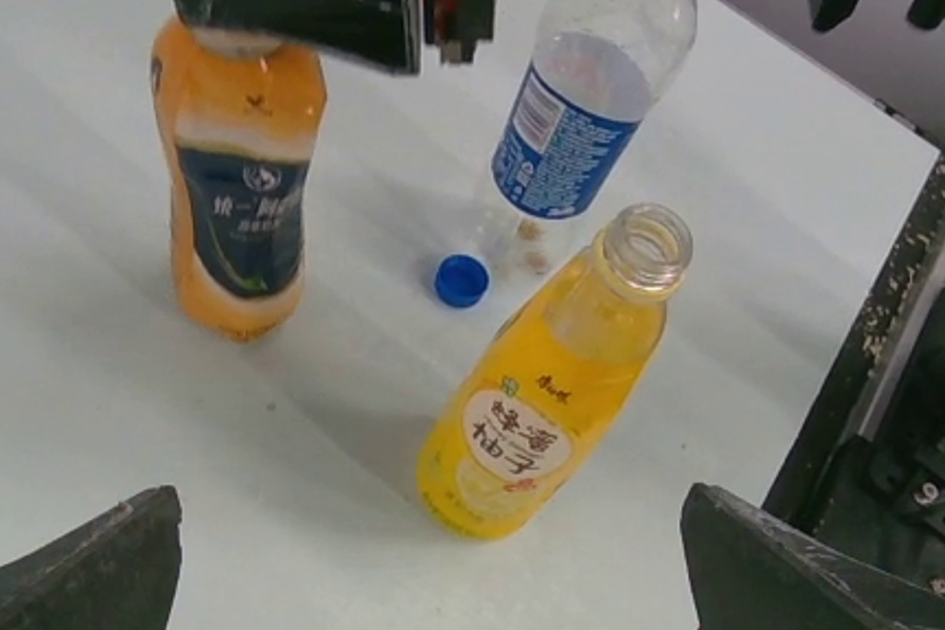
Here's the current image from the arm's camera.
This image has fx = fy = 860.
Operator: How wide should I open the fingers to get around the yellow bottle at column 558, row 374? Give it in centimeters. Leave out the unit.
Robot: 5.4
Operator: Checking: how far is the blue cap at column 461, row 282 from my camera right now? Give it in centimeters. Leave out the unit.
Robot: 51.0
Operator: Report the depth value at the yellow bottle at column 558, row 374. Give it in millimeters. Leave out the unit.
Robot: 309
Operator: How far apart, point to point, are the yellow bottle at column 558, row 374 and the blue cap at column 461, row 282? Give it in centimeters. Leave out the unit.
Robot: 21.2
